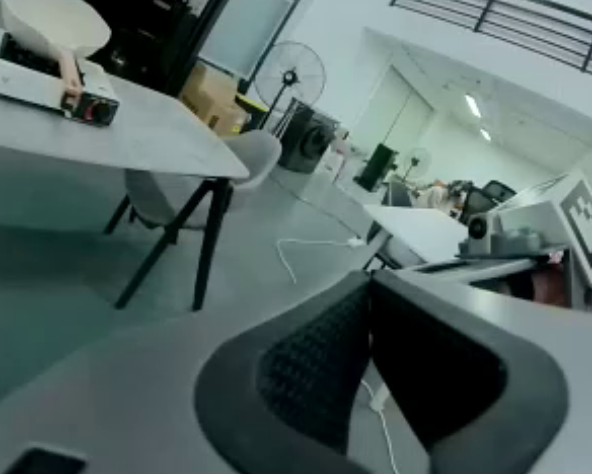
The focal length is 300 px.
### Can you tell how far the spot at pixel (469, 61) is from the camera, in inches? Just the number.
111.2

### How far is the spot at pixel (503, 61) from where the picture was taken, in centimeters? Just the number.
256.0

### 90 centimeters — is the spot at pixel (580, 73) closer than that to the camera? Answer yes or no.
No.

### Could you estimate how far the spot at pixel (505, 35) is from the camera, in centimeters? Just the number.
246.1

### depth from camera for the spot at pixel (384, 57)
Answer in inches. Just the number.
162.6

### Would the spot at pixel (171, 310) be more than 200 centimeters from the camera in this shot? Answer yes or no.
No.

